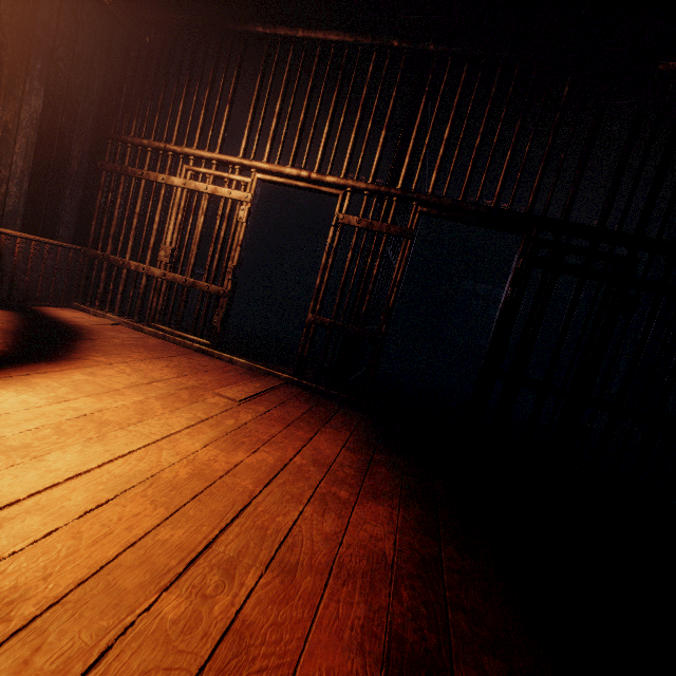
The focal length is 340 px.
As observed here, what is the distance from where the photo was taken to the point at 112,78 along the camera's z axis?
14.6 ft

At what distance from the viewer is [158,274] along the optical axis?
14.5 ft

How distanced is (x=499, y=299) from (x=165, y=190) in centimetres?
650

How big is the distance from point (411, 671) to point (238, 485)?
1.09 meters

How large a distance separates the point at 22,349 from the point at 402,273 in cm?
355

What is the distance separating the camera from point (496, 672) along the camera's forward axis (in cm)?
117

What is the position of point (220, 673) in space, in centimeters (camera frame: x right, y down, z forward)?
(-33, 94, 94)

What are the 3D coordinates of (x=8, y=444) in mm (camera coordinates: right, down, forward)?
(-1588, 512, 1631)

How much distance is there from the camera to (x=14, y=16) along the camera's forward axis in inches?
134

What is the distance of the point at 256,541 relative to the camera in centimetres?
146

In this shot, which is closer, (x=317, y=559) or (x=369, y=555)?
(x=317, y=559)

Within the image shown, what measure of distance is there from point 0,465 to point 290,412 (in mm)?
1930

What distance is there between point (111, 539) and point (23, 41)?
200 inches

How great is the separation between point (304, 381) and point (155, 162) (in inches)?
175

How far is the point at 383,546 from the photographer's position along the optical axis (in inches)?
64.3

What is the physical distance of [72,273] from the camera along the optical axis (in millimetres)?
4652

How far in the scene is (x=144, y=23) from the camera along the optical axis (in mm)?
4371

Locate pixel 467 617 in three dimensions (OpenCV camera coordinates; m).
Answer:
(0.52, 1.13, 1.37)

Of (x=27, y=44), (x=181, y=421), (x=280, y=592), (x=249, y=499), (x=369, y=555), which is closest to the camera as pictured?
(x=280, y=592)

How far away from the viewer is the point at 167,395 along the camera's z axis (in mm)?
2709

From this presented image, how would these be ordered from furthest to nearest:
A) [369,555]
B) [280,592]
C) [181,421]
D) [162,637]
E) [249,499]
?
[181,421] → [249,499] → [369,555] → [280,592] → [162,637]

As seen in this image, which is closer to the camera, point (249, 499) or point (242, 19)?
point (249, 499)
